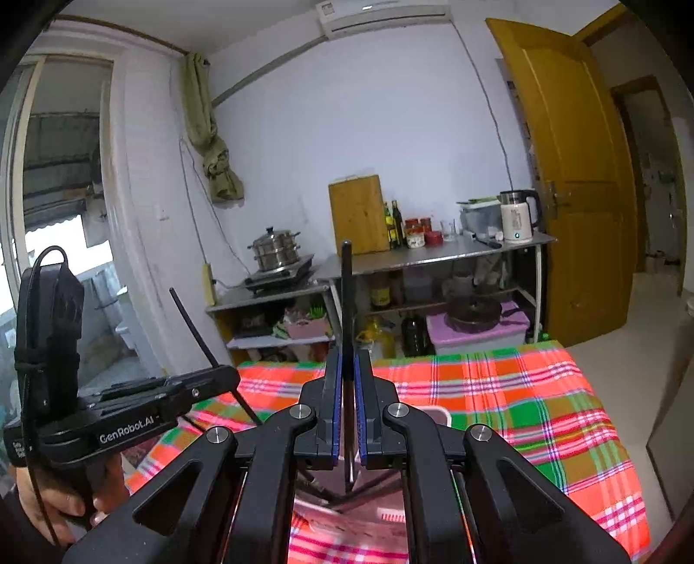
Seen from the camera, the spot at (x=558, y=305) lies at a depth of 1.12 m.
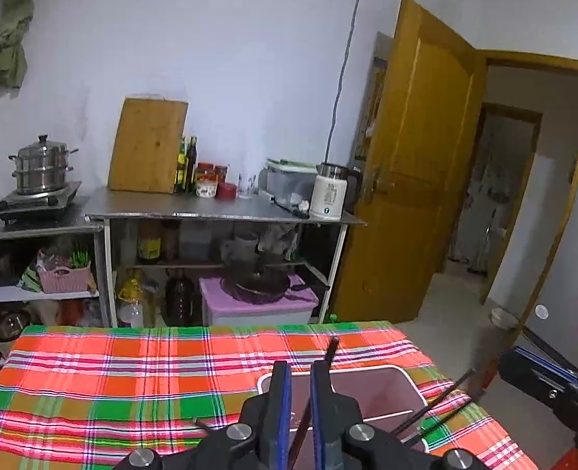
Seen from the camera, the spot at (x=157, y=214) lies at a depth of 1.08 m.
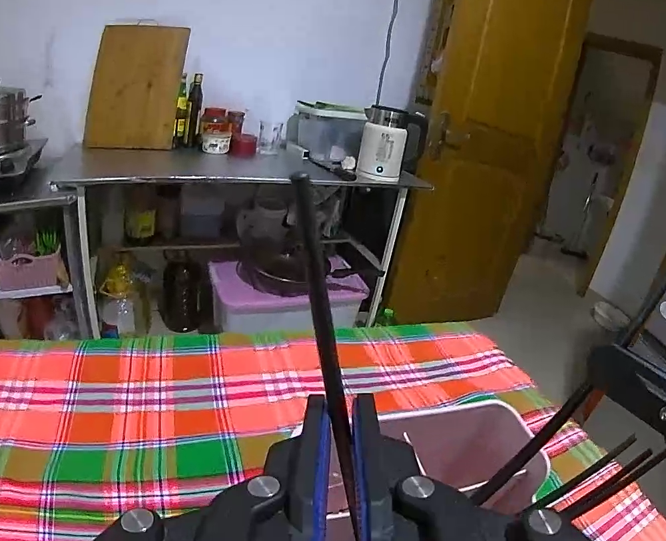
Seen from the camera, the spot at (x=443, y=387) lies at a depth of 0.47 m.
